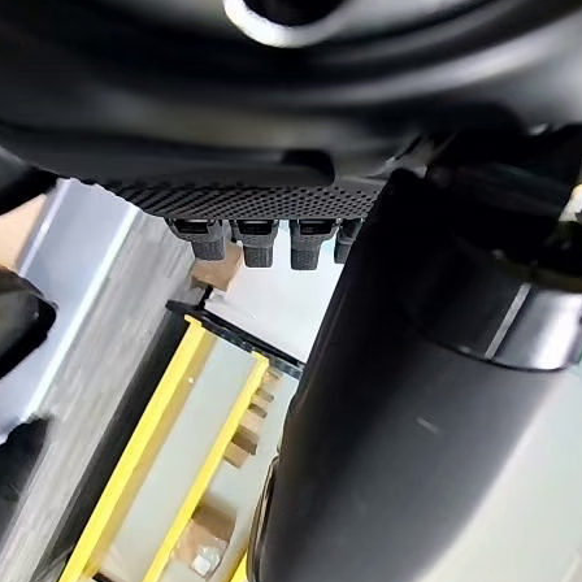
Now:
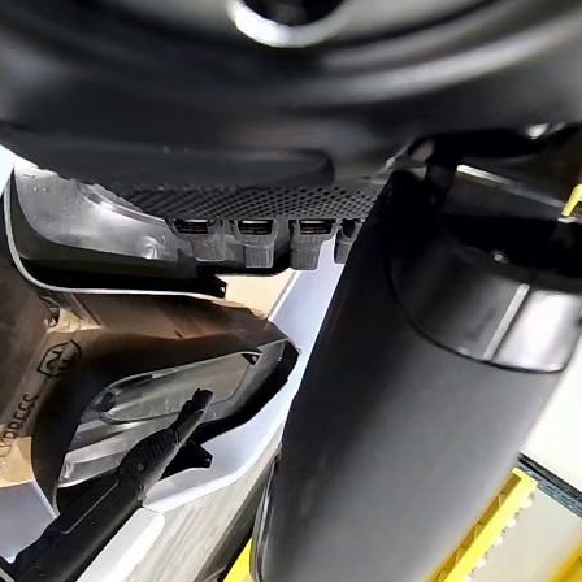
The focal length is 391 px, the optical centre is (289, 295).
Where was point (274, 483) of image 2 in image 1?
on the gripper
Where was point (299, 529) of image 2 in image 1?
on the gripper
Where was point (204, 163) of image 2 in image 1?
on the gripper
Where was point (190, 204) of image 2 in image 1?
on the gripper
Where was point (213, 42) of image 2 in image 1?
on the gripper
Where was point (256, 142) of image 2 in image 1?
on the gripper
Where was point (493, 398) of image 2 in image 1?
on the gripper
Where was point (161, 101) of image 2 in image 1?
on the gripper
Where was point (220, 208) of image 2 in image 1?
on the gripper
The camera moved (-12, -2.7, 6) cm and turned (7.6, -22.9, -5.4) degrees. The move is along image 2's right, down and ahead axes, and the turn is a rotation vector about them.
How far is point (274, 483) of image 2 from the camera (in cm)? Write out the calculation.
Same point in image 1: it moves with the camera, so can't triangulate
Estimated depth ≈ 8.4 cm
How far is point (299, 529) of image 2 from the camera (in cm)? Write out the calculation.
Same point in image 1: it moves with the camera, so can't triangulate
Estimated depth ≈ 7.6 cm
